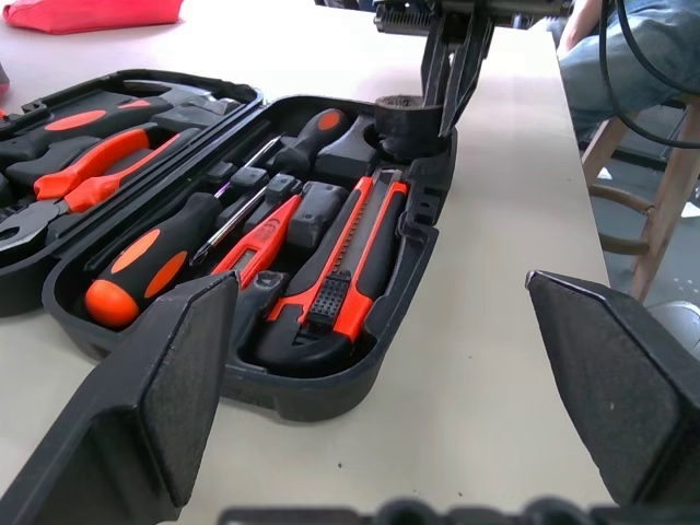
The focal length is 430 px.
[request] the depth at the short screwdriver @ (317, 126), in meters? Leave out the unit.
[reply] 0.292
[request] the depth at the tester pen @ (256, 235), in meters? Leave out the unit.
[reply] 0.207
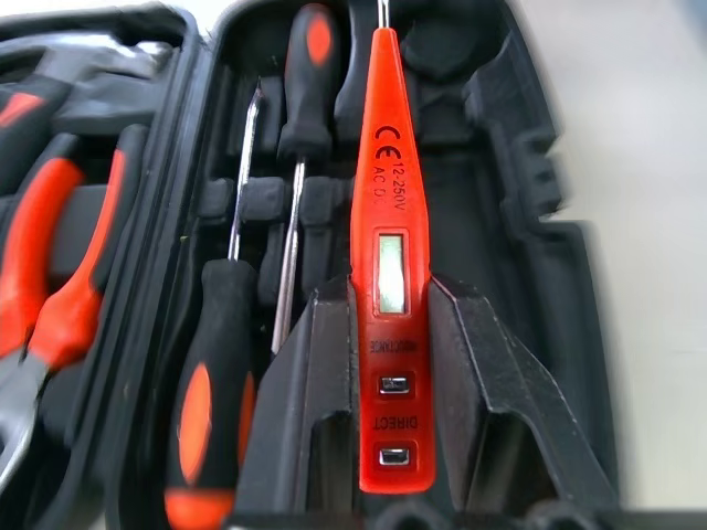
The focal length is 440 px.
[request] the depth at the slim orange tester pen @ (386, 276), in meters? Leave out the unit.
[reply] 0.096
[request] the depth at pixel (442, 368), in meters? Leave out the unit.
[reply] 0.081
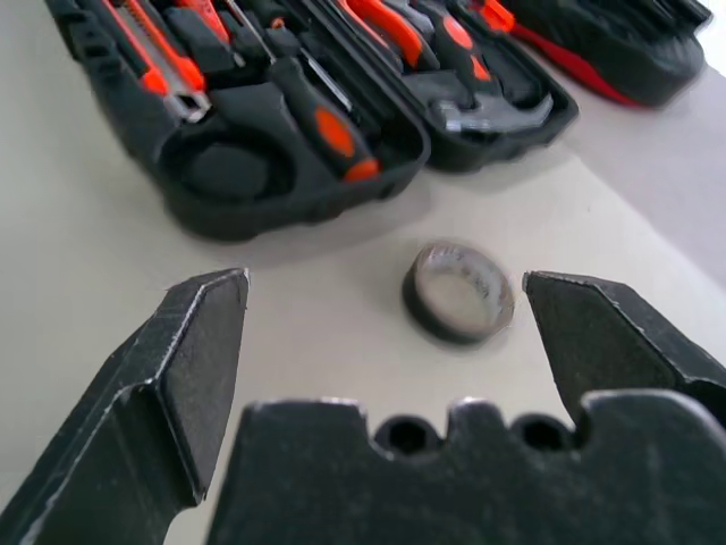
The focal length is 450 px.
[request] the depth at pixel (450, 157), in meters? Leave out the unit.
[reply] 0.254
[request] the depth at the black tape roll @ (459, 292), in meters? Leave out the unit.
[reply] 0.204
